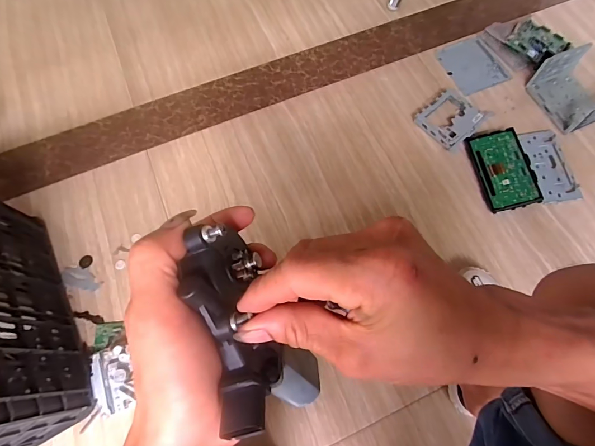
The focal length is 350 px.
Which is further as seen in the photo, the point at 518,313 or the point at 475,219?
the point at 475,219

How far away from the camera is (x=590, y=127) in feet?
2.58

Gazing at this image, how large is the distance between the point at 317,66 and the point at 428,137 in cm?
37.5

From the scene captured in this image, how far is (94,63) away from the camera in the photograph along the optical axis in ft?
3.47

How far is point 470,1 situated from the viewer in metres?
0.99

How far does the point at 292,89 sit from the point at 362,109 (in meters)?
0.20

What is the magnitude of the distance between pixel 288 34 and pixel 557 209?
0.86 meters

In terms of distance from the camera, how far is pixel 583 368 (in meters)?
0.17

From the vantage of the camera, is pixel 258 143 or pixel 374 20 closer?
pixel 258 143

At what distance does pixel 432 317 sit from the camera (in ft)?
0.48

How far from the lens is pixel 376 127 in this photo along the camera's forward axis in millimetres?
904

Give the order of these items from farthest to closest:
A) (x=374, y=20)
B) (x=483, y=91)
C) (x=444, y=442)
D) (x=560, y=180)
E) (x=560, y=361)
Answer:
1. (x=374, y=20)
2. (x=483, y=91)
3. (x=560, y=180)
4. (x=444, y=442)
5. (x=560, y=361)

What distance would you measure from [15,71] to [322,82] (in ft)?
2.87

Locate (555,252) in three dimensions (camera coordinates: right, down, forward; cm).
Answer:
(58.0, 6.7, 73.0)

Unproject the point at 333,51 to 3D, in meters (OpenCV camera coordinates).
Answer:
(0.105, -0.491, 0.995)

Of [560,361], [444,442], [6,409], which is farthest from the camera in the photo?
[444,442]

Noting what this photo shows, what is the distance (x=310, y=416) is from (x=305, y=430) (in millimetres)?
25

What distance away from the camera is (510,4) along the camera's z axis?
3.035ft

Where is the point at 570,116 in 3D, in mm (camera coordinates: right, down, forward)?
(685, -267, 809)

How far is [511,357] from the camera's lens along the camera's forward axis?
0.545ft

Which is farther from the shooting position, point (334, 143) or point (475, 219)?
point (334, 143)

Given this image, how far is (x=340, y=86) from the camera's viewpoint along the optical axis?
95.1 centimetres

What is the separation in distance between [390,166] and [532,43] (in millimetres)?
524
